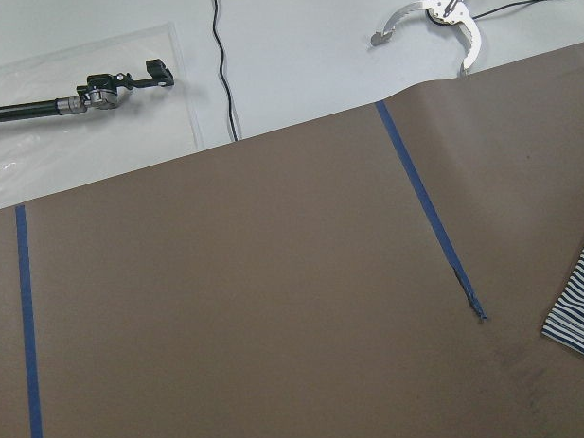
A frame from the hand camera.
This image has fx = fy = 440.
pixel <186, 364> depth value (cm): 40
measured depth of pixel <139, 291> (cm): 42
Distance (pixel <504, 391>, pixel <21, 215>) (cm): 50
lens-to-pixel <294, 382> distance (cm): 39
more distant of pixel <21, 215> / pixel <504, 391>: pixel <21, 215>
pixel <196, 317> camera depth (cm): 41
pixel <147, 301> range from camera (cm): 42
straight-line distance pixel <147, 301> to pixel <196, 317> (cm): 5
